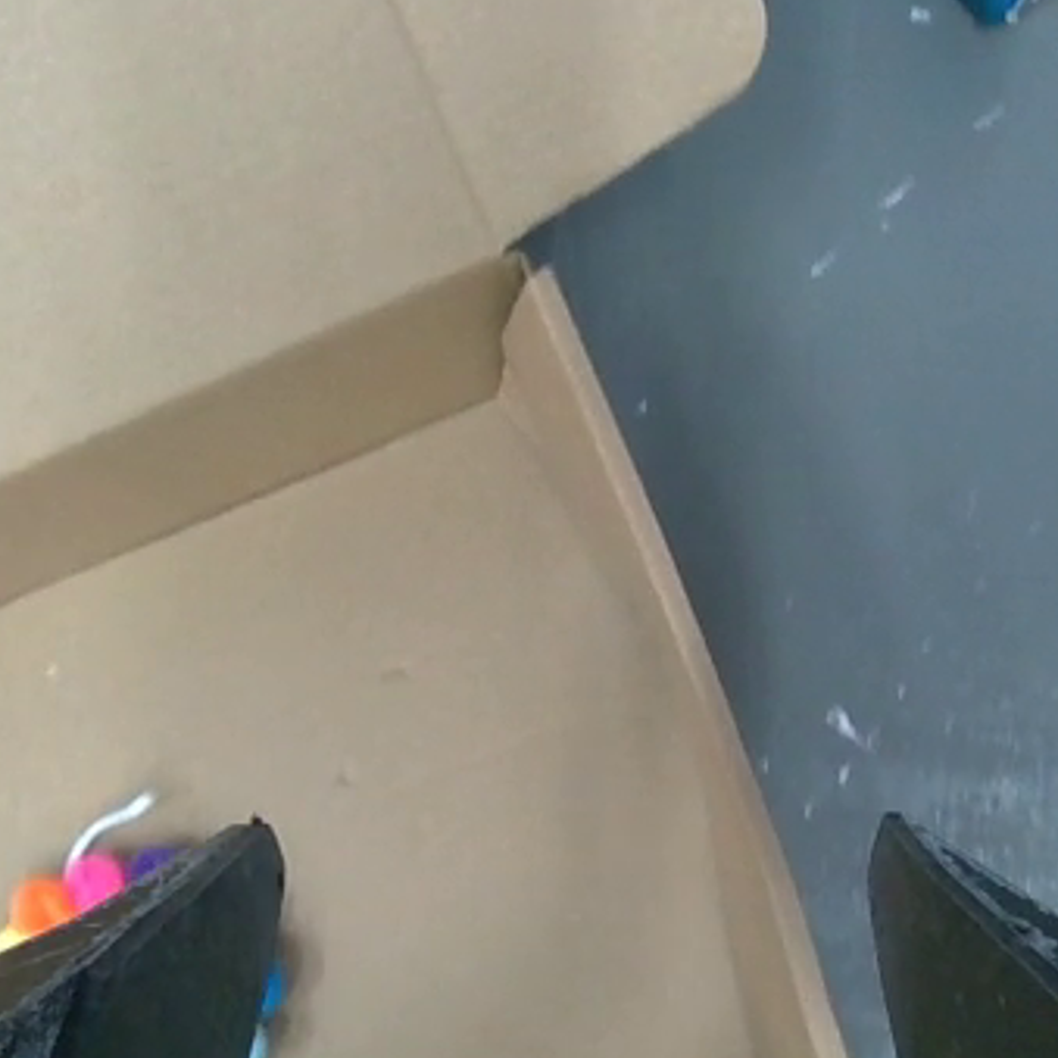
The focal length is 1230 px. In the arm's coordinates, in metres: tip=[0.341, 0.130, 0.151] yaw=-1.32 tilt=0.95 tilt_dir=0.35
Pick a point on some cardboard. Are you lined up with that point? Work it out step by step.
Cardboard: pixel (129, 416)
Where the gripper would land if it went straight down: (658, 811)
Gap right in the picture ~ -0.096 m
Gap up in the picture ~ 0.076 m
Picture right, in the arm's axes = (cos(yaw), sin(yaw)) = (cos(-1.32), sin(-1.32)) = (0.248, -0.969)
Picture up, in the arm's axes = (-sin(yaw), cos(yaw)) = (0.969, 0.248)
Move = gap right * picture right + gap up * picture up = -0.096 * (0.248, -0.969) + 0.076 * (0.969, 0.248) = (0.050, 0.112) m
Target = tip + move = (0.341, 0.130) + (0.050, 0.112) = (0.391, 0.242) m
Distance to move = sqrt(0.050**2 + 0.112**2) = 0.123 m
Lined up (within 0.02 m)? 0.123 >= 0.02, so no
